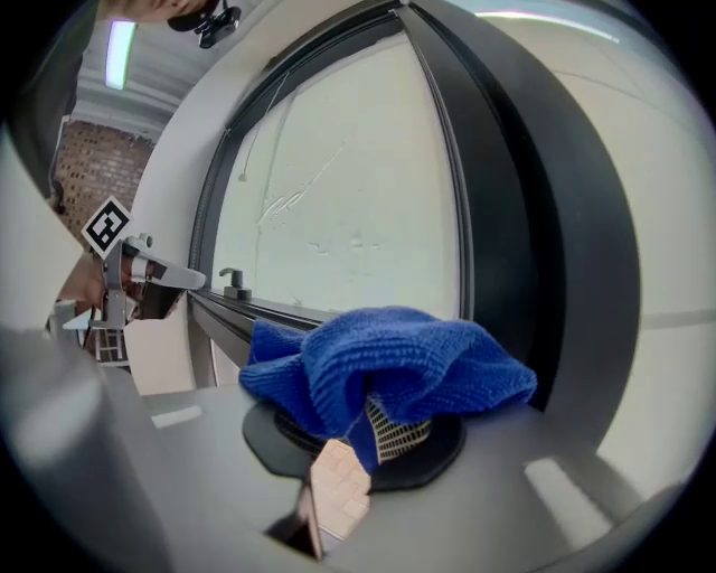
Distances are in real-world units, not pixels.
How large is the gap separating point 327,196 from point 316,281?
0.444 feet

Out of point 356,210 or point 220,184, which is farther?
point 220,184

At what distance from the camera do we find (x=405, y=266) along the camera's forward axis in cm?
18.2

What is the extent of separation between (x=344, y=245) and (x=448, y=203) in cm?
13.8

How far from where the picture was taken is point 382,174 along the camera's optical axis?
0.200 meters

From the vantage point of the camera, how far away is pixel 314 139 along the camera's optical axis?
278 mm

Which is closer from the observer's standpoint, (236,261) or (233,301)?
(233,301)

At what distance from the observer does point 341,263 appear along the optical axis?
22.6cm

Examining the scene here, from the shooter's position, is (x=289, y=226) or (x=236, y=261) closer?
(x=289, y=226)

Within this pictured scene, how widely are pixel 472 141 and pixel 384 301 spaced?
171mm

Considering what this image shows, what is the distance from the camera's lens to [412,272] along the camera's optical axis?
17.8 cm

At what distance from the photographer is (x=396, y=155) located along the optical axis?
19.0 centimetres

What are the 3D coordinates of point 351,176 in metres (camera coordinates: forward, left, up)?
(0.225, 0.010, 0.159)

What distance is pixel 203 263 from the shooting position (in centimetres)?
51.8

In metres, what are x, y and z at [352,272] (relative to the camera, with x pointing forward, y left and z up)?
(0.216, 0.008, 0.014)

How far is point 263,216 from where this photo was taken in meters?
0.347

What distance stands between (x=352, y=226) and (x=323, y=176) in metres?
0.122

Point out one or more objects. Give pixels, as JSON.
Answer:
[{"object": "cloth", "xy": [392, 358]}]
